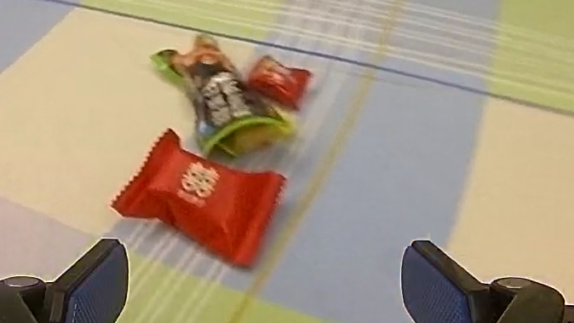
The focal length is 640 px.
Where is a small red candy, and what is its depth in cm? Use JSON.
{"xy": [278, 79], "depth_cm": 35.8}
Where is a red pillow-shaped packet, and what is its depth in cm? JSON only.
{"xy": [201, 197], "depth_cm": 28.0}
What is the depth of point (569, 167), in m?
0.31
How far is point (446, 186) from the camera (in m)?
0.31
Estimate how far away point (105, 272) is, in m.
0.11
